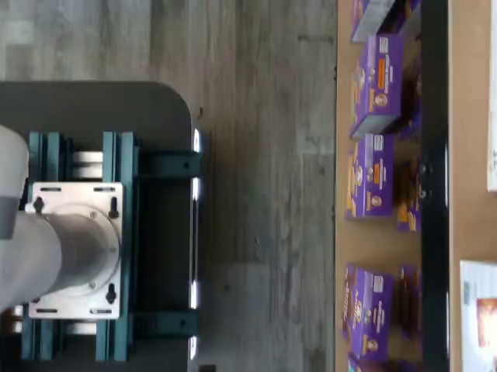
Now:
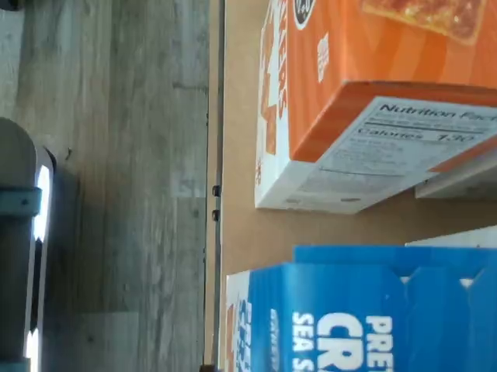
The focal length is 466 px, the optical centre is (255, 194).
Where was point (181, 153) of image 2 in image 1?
[307, 109]
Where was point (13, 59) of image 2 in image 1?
[144, 18]
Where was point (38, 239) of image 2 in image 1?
[194, 199]
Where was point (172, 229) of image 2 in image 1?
[298, 186]
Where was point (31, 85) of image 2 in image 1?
[162, 44]
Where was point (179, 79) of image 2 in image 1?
[304, 30]
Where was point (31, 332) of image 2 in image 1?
[192, 282]
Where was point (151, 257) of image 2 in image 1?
[279, 213]
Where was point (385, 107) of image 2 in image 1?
out of view
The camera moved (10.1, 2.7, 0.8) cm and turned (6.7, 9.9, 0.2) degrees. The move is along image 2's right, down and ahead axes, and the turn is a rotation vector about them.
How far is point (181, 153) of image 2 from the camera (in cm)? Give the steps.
Same point in image 1: (307, 109)
Lens distortion: small
Corrected for the turn = (307, 109) rotated by (-6.7, -9.9, -0.2) degrees = (226, 165)
Parallax in x = 226 - 181 = 45 px
Pixels from centre = 226 - 255 = -29 px
Depth = (focal length · move right - pixels from centre · move ahead) / parallax = (466 · 10.1 - (-29) · 0.8) / 45 = (4706.6 - (-23.2)) / 45 = 4729.8 / 45 = 105.1 cm
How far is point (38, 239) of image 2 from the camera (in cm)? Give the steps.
Same point in image 1: (194, 199)
Lens distortion: small
Corrected for the turn = (194, 199) rotated by (-6.7, -9.9, -0.2) degrees = (108, 256)
Parallax in x = 108 - 38 = 70 px
Pixels from centre = 108 - 255 = -147 px
Depth = (focal length · move right - pixels from centre · move ahead) / parallax = (466 · 10.1 - (-147) · 0.8) / 70 = (4706.6 - (-117.6)) / 70 = 4824.2 / 70 = 68.9 cm
